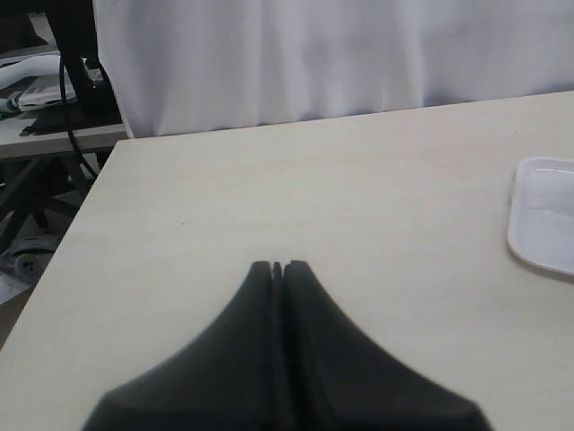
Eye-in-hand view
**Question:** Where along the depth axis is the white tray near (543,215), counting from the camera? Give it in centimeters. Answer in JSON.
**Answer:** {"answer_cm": 43.1}

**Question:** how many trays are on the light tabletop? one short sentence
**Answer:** There is one tray on the tabletop.

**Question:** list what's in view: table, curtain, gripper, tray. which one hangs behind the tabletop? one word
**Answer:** Curtain

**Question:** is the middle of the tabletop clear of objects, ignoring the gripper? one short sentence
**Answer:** Yes, the middle of the tabletop is clear.

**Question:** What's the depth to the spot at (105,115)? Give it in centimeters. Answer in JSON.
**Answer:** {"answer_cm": 76.8}

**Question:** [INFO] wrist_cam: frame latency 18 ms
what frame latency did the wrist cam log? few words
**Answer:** 18 ms

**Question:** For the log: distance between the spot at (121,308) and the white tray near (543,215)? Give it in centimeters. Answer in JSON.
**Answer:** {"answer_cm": 40.1}

